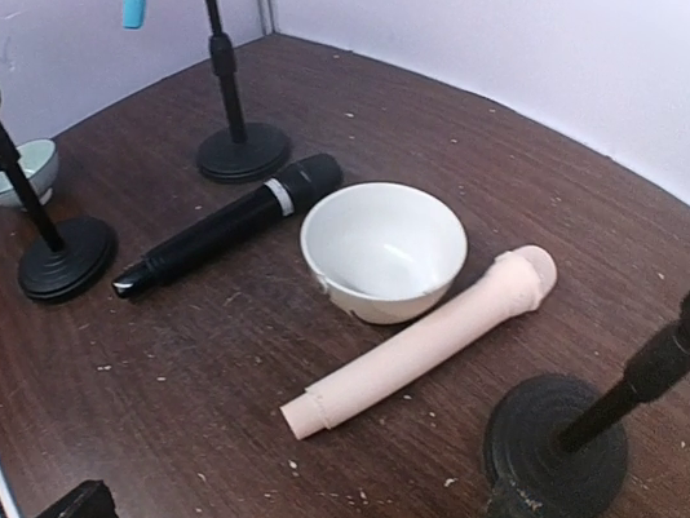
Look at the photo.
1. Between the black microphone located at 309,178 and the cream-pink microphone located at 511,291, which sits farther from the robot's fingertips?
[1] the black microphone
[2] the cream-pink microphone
[1] the black microphone
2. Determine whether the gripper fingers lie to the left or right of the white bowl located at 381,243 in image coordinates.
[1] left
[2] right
[1] left
